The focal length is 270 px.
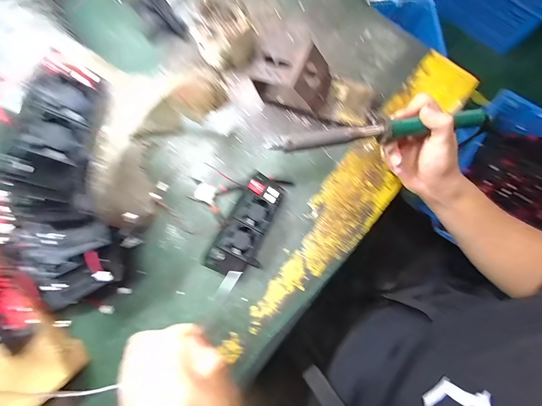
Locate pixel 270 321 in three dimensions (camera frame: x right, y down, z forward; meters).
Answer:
(0.000, 0.158, 0.361)

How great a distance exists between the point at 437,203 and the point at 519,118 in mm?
894

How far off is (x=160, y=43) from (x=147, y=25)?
29 millimetres

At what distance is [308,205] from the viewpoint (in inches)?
15.60

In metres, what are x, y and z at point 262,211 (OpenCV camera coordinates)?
(-0.012, 0.011, 0.359)

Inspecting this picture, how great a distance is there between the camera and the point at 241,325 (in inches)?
14.05

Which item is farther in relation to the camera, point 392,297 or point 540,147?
point 540,147

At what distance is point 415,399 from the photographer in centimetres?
28.5

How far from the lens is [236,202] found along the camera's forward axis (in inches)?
15.55

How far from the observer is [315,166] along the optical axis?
16.15 inches

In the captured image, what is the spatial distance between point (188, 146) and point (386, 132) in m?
0.275

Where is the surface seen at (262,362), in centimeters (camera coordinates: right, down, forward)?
(-1.2, 20.9, 35.5)

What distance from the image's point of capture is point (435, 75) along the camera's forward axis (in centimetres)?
44.7

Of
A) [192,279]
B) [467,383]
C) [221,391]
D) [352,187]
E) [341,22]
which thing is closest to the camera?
[221,391]

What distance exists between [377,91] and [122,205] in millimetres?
404

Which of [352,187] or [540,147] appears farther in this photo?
[540,147]

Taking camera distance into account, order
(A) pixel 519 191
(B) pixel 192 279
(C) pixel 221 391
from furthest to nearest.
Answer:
(A) pixel 519 191, (B) pixel 192 279, (C) pixel 221 391

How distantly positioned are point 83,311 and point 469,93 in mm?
645

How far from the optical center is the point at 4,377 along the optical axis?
1.097 feet

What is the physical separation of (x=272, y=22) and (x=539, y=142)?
3.456 ft

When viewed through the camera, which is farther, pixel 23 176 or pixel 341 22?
pixel 341 22

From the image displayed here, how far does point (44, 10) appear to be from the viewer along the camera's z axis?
34.2 cm

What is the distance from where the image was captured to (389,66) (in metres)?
0.448
